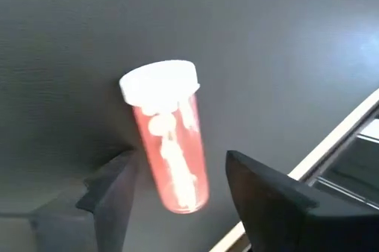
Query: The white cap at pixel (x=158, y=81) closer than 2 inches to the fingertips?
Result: Yes
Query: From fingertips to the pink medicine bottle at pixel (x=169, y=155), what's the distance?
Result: 0.5 inches
